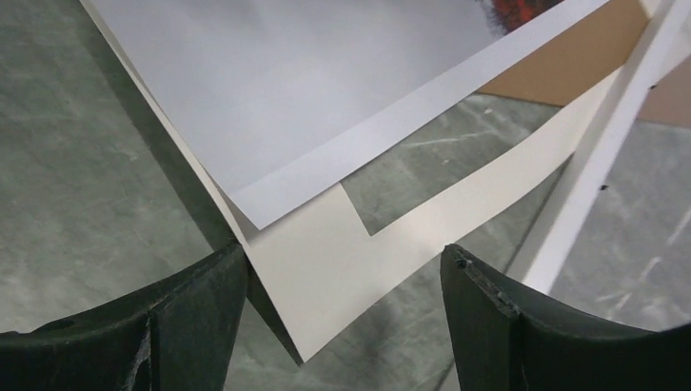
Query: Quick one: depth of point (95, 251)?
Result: 13.9 cm
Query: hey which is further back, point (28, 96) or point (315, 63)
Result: Point (315, 63)
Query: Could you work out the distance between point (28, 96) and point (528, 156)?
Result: 22.4 cm
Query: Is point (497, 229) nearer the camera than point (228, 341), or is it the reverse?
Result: Point (228, 341)
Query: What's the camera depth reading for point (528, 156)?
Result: 22.5 cm
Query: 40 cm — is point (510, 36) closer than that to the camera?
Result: Yes
